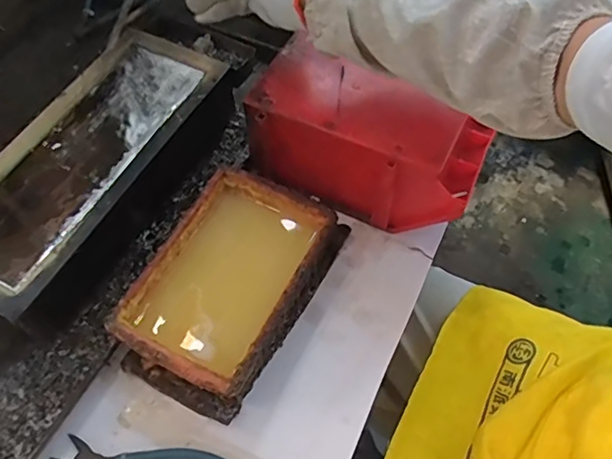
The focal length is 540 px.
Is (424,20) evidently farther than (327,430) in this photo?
No

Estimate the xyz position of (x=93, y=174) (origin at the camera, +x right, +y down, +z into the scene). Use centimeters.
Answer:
(-20.8, -5.4, 52.8)

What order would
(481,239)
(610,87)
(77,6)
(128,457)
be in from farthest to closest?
(481,239)
(77,6)
(128,457)
(610,87)

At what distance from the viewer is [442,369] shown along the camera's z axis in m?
0.57

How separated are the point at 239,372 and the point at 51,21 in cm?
59.7

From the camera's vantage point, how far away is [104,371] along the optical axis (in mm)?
512

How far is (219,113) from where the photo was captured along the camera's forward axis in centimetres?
65.0

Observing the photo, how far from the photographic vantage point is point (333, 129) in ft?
1.69

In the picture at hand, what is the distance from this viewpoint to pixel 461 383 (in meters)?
0.56

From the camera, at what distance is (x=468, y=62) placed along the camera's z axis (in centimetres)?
38.0

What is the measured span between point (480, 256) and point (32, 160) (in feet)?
3.99

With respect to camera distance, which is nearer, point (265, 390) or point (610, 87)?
point (610, 87)

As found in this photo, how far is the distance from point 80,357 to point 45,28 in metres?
0.49

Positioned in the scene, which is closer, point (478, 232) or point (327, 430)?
point (327, 430)

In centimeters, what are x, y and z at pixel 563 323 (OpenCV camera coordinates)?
(28.1, 10.3, 59.4)

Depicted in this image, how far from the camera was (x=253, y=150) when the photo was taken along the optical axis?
1.958 feet

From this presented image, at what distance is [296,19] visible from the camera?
0.47 m

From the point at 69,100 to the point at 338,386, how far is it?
1.341ft

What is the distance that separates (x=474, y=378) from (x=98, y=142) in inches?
17.98

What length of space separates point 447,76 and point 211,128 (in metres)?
0.32

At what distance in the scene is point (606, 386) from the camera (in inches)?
19.09

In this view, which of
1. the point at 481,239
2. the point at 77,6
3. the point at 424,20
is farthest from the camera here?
the point at 481,239

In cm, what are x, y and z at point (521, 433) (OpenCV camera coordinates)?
(19.1, 18.1, 48.1)
